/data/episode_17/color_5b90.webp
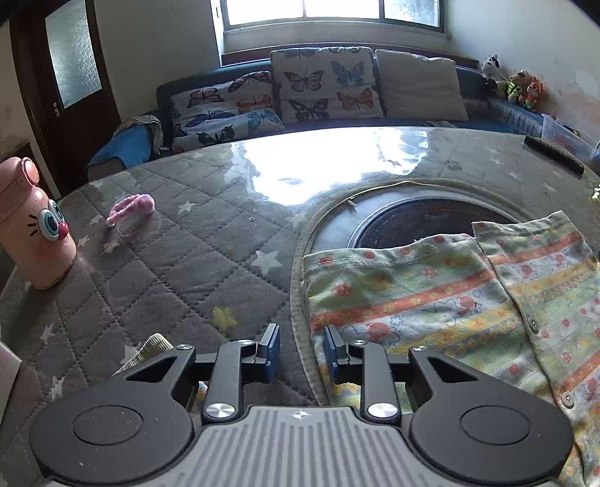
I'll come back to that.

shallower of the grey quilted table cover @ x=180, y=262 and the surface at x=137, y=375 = The surface at x=137, y=375.
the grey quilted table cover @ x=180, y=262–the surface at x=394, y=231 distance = 196 millimeters.
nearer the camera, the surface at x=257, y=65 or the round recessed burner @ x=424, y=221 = The round recessed burner @ x=424, y=221.
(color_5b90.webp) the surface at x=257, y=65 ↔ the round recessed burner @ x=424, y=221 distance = 1615 millimeters.
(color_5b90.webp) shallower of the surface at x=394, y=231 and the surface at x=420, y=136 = The surface at x=394, y=231.
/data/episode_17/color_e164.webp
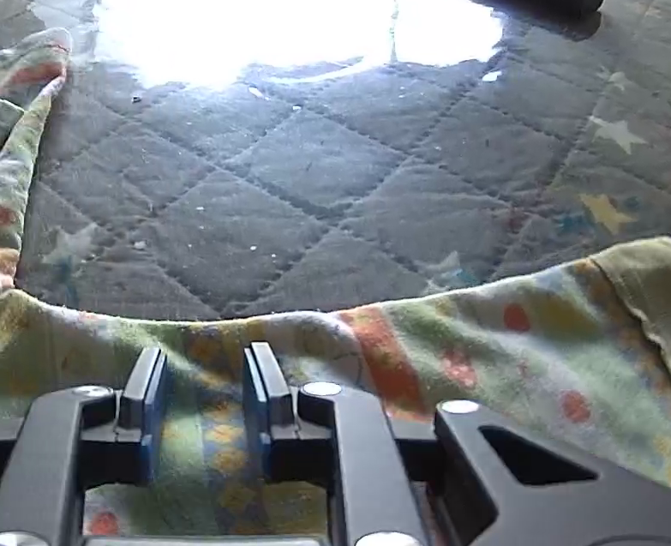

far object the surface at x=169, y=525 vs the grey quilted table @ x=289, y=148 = The grey quilted table @ x=289, y=148.
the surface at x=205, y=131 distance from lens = 262 millimeters.
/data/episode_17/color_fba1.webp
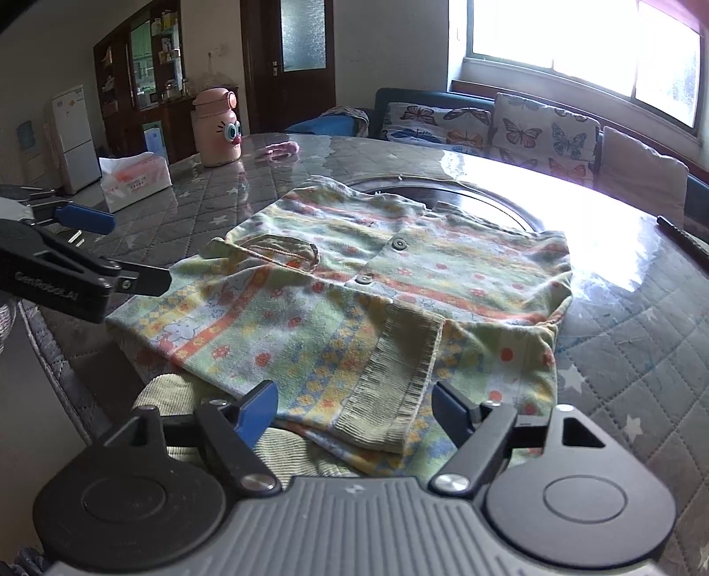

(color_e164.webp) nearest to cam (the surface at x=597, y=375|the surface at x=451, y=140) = The surface at x=597, y=375.
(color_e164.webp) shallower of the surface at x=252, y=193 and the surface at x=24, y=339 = The surface at x=24, y=339.
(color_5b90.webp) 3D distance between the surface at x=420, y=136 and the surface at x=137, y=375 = 487 millimeters.
